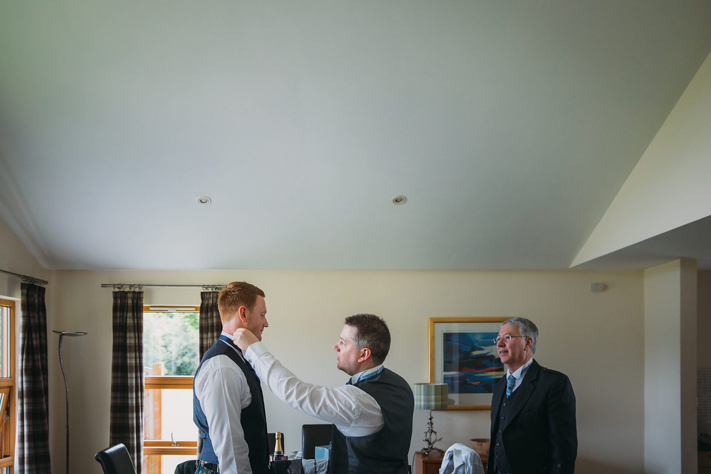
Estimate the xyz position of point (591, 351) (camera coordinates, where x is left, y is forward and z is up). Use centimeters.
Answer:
(-247, 595, -119)

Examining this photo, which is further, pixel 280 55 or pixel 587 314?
pixel 587 314

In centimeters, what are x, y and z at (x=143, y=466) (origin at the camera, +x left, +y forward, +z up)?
(215, 578, -233)

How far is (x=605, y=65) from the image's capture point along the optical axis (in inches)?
146

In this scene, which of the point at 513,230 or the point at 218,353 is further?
the point at 513,230

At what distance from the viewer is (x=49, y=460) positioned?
201 inches

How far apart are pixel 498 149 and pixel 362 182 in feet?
3.62

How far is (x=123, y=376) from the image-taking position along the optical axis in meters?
5.67

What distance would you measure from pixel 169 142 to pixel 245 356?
2.41 metres

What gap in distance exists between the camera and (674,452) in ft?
17.4

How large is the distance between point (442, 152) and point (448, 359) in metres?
2.47

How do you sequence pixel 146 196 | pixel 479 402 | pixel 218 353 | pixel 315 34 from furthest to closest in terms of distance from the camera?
pixel 479 402
pixel 146 196
pixel 315 34
pixel 218 353

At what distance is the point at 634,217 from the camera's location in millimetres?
4562

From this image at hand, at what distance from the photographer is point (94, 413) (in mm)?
5785

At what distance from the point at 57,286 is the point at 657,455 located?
6.32 meters

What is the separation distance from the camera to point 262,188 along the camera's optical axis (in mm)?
4723

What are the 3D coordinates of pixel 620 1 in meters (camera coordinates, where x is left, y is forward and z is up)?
(-1.55, 3.32, 1.37)

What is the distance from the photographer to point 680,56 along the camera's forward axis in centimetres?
369

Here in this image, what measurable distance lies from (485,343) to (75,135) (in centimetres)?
423

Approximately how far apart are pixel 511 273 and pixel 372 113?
112 inches

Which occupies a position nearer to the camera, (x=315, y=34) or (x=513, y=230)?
(x=315, y=34)

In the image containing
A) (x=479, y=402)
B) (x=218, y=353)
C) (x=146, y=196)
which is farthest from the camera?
(x=479, y=402)

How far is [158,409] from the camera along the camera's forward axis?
19.3 feet
